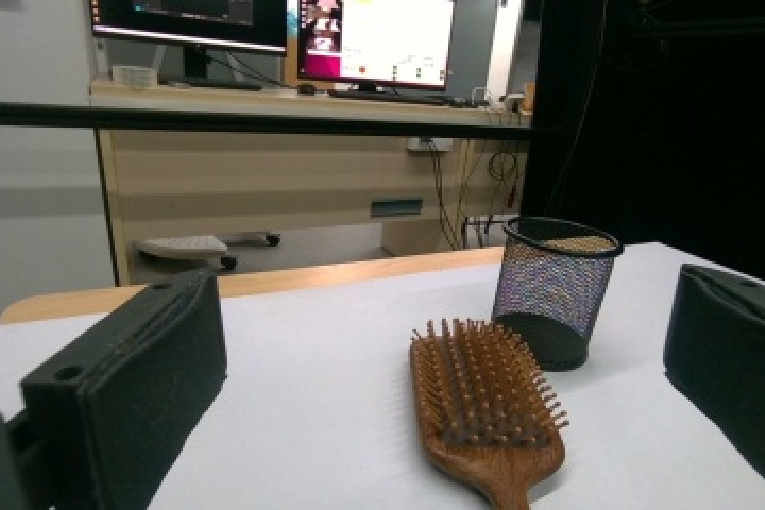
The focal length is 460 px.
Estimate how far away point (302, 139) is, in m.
1.448
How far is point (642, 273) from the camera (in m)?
0.566
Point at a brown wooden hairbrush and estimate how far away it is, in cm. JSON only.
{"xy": [489, 419], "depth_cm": 25.0}
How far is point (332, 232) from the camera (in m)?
2.526
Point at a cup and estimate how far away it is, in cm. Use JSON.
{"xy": [559, 256], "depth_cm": 31.9}
